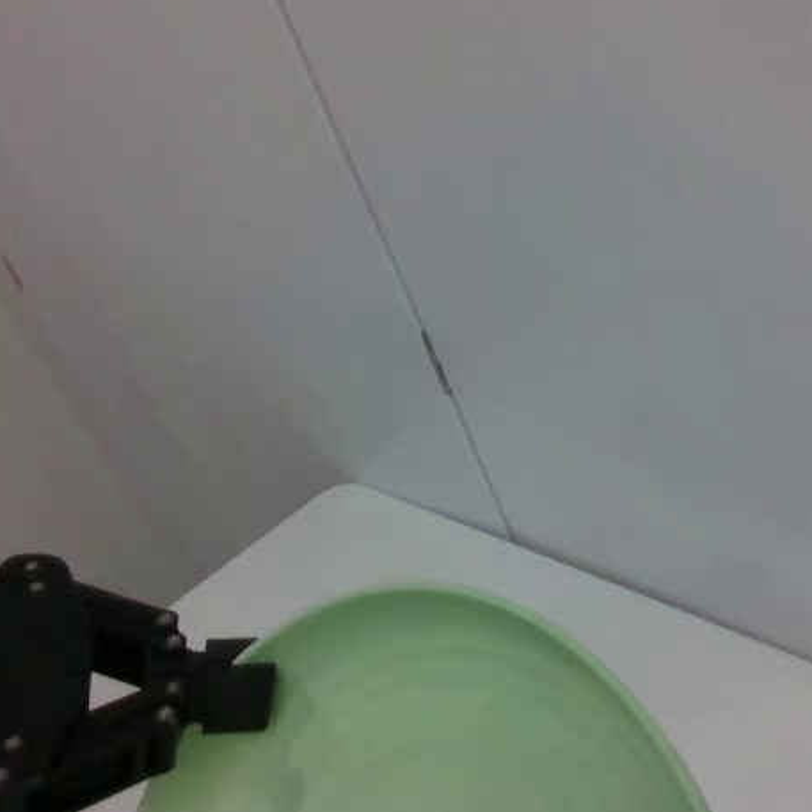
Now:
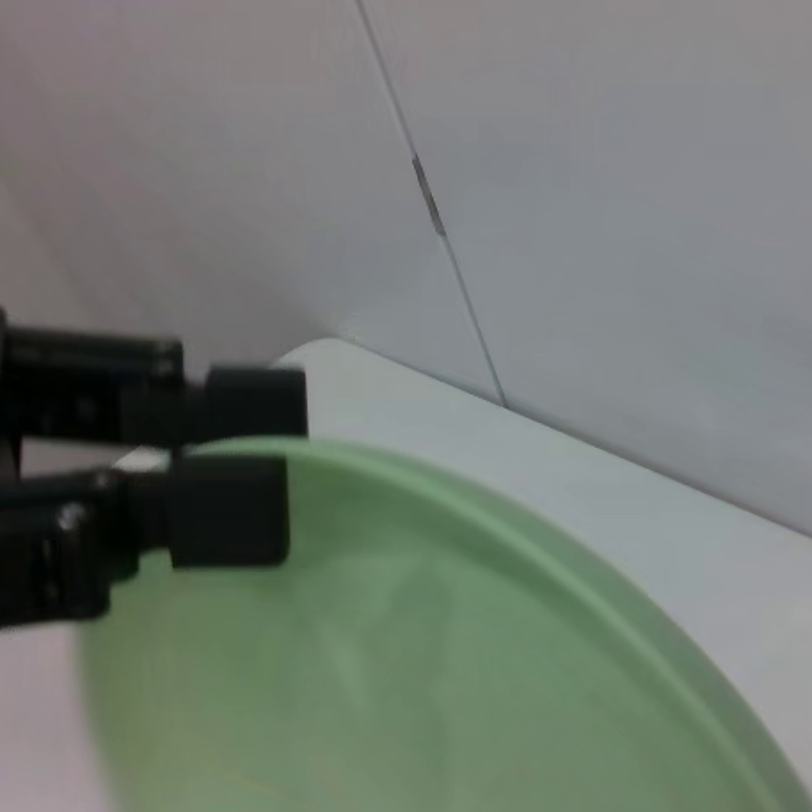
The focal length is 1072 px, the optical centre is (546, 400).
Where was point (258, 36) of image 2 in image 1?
[279, 233]
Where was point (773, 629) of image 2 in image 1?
[762, 738]
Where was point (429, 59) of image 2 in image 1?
[431, 255]
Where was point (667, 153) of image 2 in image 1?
[636, 334]
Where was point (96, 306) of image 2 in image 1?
[120, 456]
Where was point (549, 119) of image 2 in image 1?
[537, 305]
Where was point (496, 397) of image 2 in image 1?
[504, 532]
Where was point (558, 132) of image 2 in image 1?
[545, 315]
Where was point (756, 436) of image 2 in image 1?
[734, 563]
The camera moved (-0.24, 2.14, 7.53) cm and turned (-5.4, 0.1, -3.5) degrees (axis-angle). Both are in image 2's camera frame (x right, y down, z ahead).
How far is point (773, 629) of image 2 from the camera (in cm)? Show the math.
Same point in image 1: (762, 738)
Lens distortion: small
With the camera's turn undone = (762, 738) rotated by (5.4, -0.1, 3.5) degrees = (737, 642)
Parallax in x = 737 − 773 = -36 px
Pixels from centre = 737 − 546 = 191 px
Depth = (focal length × move right − pixels from centre × move ahead) / parallax = (1072 × (-0.24) − 191 × 7.53) / (-36) = (-257.28 − 1438.23) / (-36) = -1695.51 / (-36) = 47.1 cm
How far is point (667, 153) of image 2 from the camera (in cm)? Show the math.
Same point in image 1: (636, 334)
Lens distortion: small
With the camera's turn undone = (636, 334) rotated by (5.4, -0.1, 3.5) degrees = (642, 237)
Parallax in y = 237 − 153 = 84 px
Pixels from centre = 237 − 400 = -163 px
Depth = (focal length × move down − pixels from centre × move ahead) / parallax = (1072 × 2.14 − (-163) × 7.53) / 84 = (2294.08 − (-1227.39)) / 84 = 3521.47 / 84 = 41.9 cm
